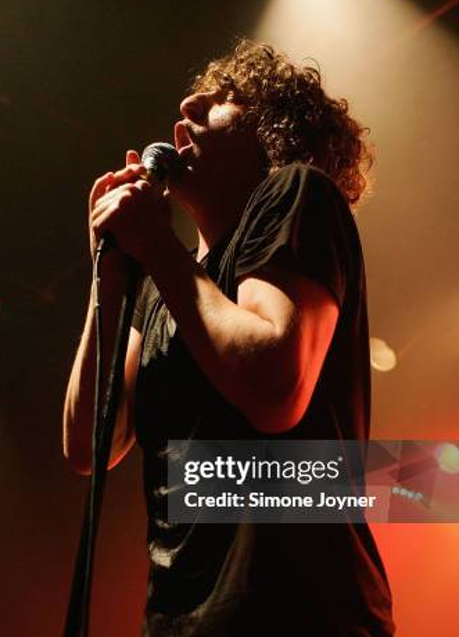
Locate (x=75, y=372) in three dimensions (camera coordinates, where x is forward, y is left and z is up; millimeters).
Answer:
(1393, 295, -104)

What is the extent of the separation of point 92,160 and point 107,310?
2025mm

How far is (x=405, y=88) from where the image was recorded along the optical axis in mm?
3032

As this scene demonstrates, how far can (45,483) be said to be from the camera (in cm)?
302

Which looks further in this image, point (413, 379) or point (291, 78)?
point (413, 379)

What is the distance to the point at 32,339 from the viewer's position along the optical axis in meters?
3.20

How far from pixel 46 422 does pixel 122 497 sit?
47 cm

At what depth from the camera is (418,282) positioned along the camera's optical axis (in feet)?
10.2

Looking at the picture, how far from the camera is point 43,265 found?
10.7 ft

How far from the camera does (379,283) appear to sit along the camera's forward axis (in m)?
3.12

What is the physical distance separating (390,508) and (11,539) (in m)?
1.51

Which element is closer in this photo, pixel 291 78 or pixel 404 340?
pixel 291 78

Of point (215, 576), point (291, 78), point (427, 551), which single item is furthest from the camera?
point (427, 551)

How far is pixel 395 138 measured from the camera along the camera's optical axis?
10.1 ft

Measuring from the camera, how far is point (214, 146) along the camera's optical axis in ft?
4.99

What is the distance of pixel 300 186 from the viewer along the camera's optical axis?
3.81 feet

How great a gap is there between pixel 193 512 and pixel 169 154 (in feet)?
2.10

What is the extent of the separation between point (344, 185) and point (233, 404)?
863 millimetres

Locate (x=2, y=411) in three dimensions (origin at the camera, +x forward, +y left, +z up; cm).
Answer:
(311, 98, -40)

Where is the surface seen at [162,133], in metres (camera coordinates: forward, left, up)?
(3.16, 0.29, 0.79)

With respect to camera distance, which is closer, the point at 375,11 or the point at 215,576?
the point at 215,576

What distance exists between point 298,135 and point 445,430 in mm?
1659

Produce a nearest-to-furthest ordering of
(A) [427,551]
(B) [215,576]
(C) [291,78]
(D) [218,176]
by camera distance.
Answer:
(B) [215,576]
(D) [218,176]
(C) [291,78]
(A) [427,551]
